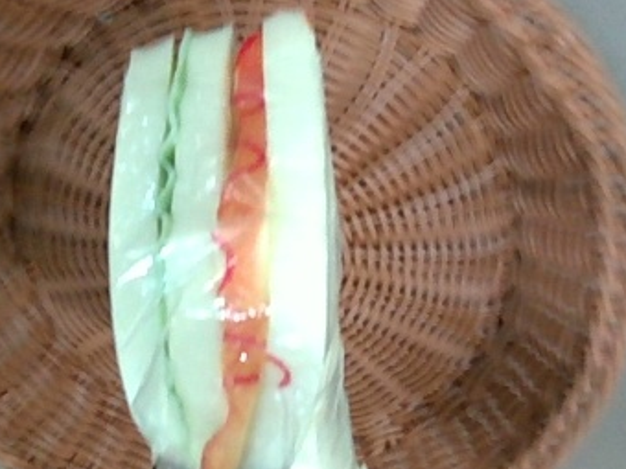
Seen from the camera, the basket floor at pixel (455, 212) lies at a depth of 11.5 in.
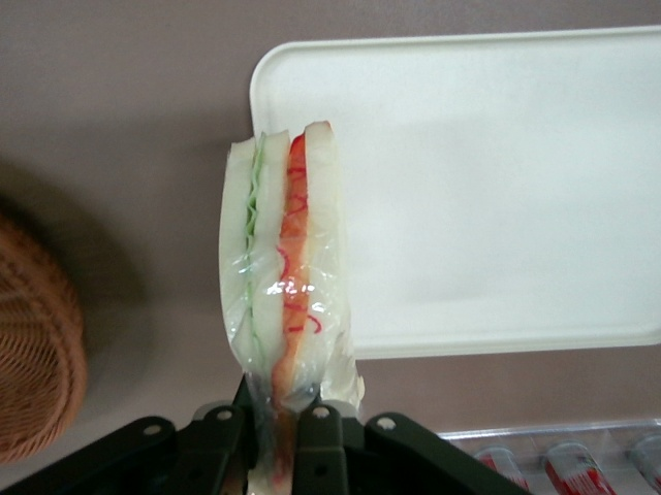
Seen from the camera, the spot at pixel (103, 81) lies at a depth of 11.1 in.
